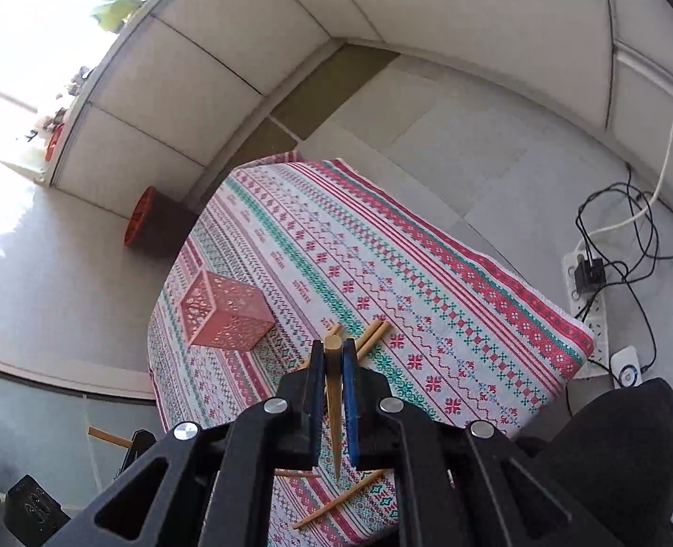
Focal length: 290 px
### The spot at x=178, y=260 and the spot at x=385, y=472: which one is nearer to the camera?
The nearer one is the spot at x=385, y=472.

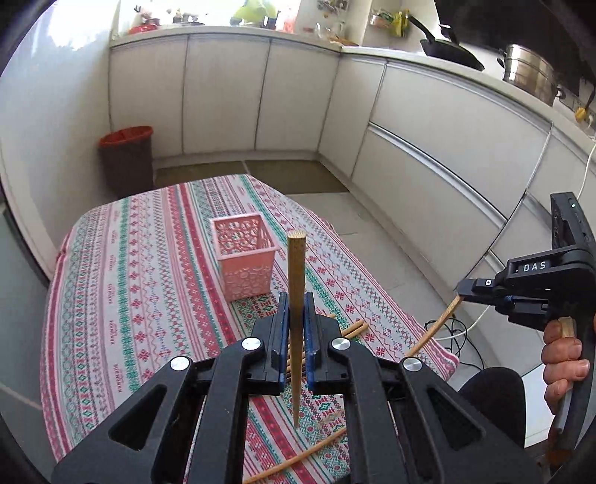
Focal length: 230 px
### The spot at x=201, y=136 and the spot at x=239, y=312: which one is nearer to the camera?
The nearer one is the spot at x=239, y=312.

